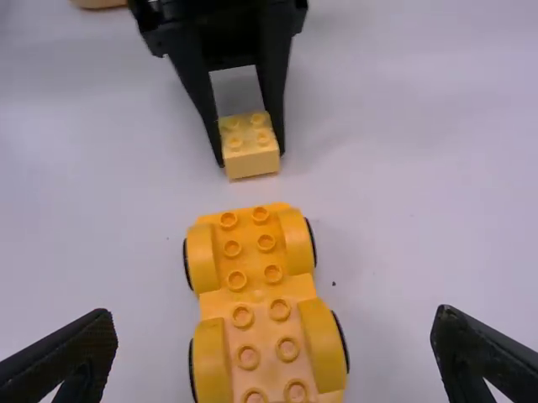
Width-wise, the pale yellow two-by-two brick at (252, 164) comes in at 3.3 centimeters.
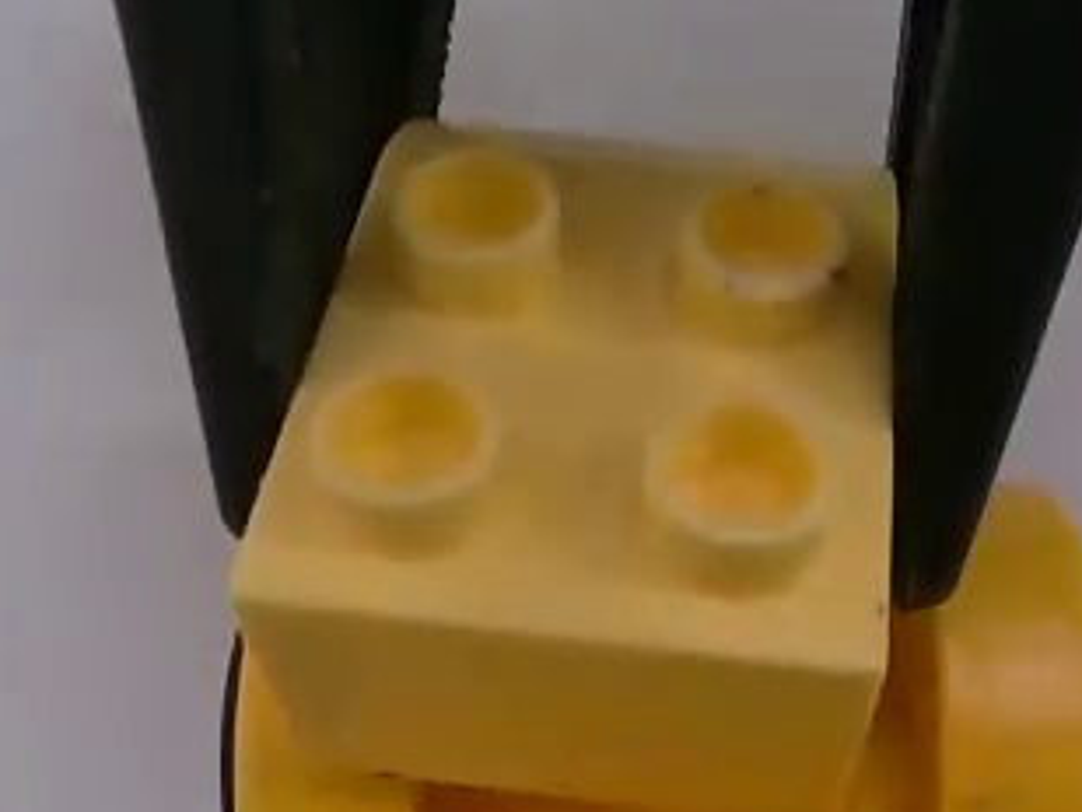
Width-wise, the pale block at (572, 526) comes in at 3.2 centimeters.
